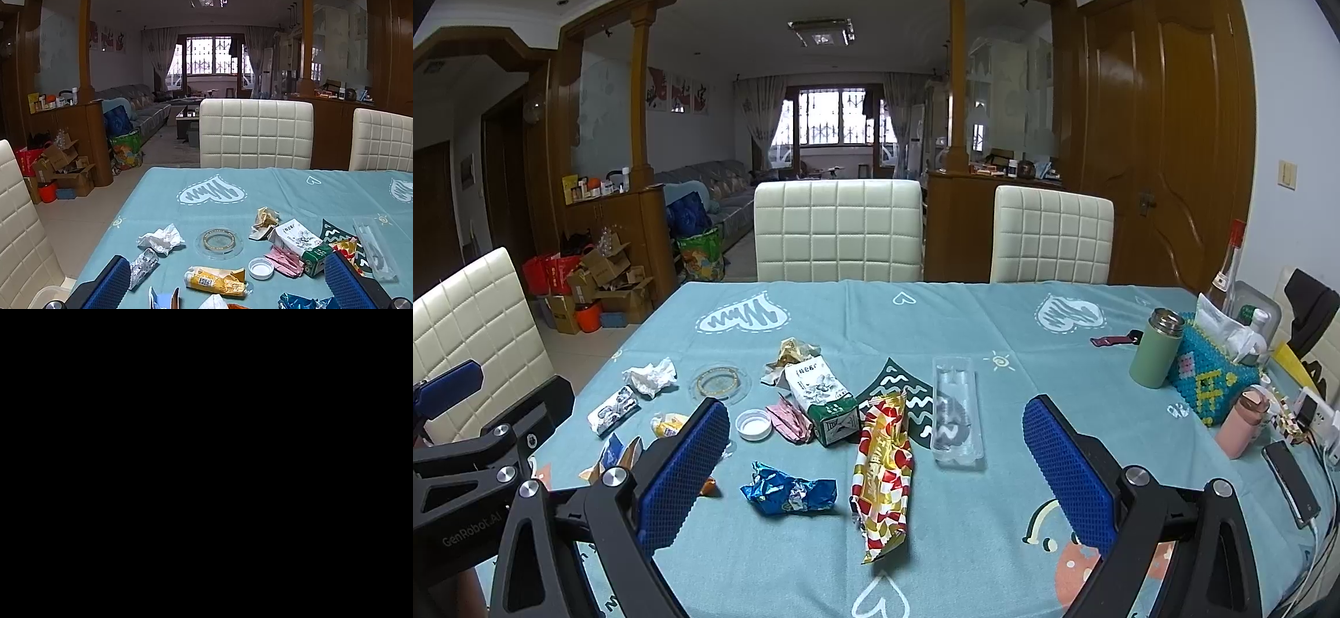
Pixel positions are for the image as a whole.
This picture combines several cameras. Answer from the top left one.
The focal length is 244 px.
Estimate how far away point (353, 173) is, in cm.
73.5
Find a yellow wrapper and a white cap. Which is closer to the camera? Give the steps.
Yellow wrapper: at (216, 278), depth ≈ 33.0 cm
White cap: at (261, 267), depth ≈ 37.7 cm
Compare the depths: 33.0 < 37.7
Answer: yellow wrapper
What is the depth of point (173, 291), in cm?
33.2
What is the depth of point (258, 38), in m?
4.80
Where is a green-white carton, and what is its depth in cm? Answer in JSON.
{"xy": [301, 242], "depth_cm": 38.5}
